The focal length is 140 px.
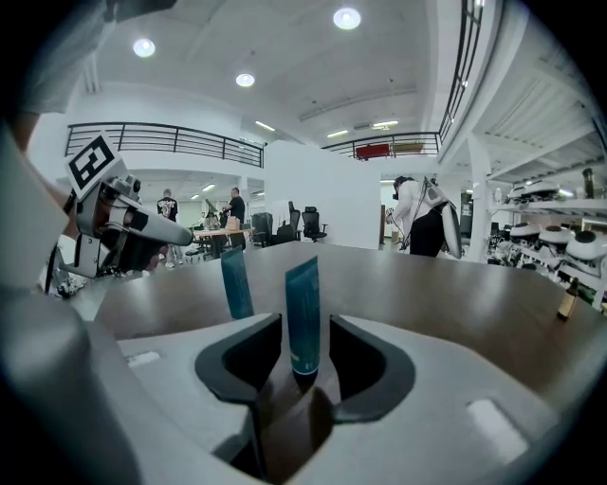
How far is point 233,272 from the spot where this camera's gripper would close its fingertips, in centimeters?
6.3

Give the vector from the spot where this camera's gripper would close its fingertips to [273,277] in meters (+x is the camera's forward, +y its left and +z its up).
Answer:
(0.225, 0.069, -0.019)

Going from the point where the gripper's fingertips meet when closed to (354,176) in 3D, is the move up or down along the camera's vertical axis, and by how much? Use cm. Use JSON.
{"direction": "up", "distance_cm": 177.3}

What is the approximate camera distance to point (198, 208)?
246.32 inches

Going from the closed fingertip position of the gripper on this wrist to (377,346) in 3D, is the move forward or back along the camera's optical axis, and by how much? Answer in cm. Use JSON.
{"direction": "back", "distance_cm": 6.6}

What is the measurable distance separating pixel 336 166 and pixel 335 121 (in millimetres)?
4823

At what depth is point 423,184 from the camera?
99.1 centimetres

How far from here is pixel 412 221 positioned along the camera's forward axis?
1091 millimetres

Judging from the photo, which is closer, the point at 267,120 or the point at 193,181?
the point at 193,181

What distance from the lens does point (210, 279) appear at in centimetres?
30.4

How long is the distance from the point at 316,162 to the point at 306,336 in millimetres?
4248

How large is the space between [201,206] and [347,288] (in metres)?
8.48

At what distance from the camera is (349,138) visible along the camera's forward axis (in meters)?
6.48

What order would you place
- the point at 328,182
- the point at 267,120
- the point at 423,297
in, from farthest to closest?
1. the point at 267,120
2. the point at 328,182
3. the point at 423,297

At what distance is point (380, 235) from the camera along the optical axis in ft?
14.28

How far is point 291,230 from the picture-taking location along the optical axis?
7.172 feet

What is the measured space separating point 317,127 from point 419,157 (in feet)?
18.11

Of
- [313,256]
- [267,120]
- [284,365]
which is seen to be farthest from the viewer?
[267,120]

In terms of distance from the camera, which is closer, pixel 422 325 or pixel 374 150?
pixel 422 325

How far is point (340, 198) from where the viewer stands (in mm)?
3496

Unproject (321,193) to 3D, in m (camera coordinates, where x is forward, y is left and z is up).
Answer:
(3.708, -0.441, 1.426)

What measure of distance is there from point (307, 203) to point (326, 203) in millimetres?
576

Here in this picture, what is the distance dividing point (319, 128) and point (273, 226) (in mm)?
7425

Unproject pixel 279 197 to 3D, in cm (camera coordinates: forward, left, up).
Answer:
(444.2, 84.6, 158.7)

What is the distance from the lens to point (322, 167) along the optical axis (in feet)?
11.63

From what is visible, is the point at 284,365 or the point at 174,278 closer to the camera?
the point at 284,365

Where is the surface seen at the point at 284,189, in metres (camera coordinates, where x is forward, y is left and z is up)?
(4.296, 0.675, 1.783)
